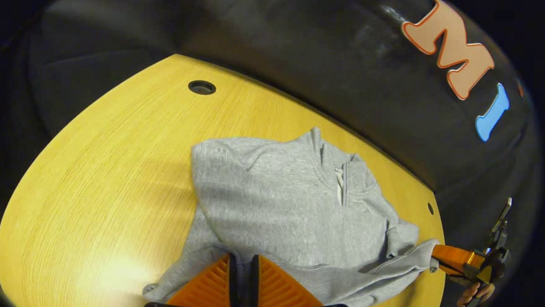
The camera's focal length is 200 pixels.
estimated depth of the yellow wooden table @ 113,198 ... 15.6 centimeters
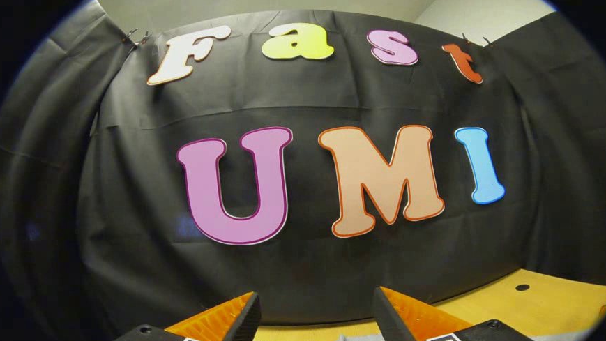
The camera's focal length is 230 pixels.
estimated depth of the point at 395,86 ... 66.8 centimeters
